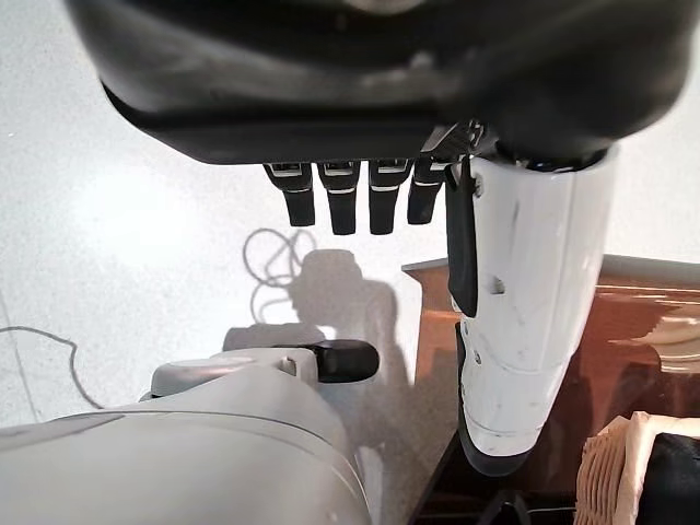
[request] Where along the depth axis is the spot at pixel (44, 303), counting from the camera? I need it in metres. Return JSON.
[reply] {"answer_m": 0.498}
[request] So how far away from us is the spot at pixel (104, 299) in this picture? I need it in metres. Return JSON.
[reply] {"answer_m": 0.512}
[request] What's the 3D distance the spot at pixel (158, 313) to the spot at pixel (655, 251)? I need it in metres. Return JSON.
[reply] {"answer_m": 0.923}
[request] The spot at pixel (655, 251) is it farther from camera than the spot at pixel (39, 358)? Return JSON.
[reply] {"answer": true}
